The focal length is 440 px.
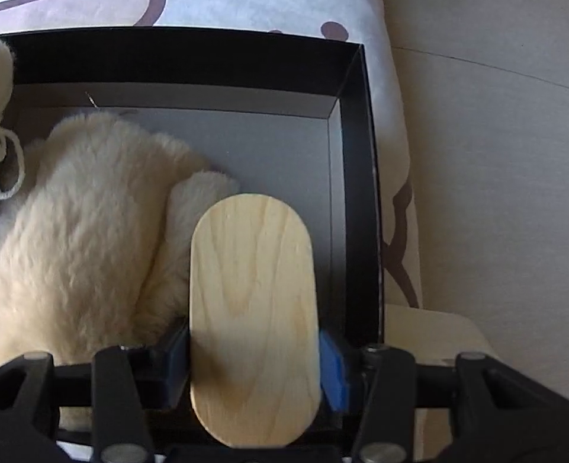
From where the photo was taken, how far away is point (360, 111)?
7.49 inches

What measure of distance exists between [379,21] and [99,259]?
27.5 centimetres

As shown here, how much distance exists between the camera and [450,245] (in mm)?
443

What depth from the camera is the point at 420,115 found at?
19.08 inches

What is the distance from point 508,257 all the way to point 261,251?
40.5cm

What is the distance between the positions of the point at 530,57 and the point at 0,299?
0.694 metres

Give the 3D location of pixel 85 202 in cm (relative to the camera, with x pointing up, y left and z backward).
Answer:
(1.0, 7.2, -14.9)

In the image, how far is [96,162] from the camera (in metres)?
0.159

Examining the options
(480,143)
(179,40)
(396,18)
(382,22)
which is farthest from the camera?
(396,18)

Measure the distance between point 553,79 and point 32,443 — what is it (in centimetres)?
71.6

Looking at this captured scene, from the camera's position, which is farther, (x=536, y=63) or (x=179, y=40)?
(x=536, y=63)

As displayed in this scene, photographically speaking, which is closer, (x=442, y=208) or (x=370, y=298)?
(x=370, y=298)

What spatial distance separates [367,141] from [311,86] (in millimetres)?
62

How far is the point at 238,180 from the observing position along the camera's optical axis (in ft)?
0.767

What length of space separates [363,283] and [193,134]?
12.6 cm

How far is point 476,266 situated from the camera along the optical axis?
0.441 m

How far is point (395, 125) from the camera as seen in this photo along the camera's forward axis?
28.1 cm

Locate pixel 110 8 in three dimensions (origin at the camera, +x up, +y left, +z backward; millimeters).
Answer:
(156, 120, -262)

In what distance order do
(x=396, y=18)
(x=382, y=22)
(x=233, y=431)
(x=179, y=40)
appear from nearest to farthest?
(x=233, y=431) < (x=179, y=40) < (x=382, y=22) < (x=396, y=18)

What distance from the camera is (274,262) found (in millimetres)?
139

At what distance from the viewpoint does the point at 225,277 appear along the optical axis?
13.5cm

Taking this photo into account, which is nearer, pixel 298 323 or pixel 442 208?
pixel 298 323

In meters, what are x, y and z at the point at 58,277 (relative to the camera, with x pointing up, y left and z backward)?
(-0.016, 0.077, -0.136)
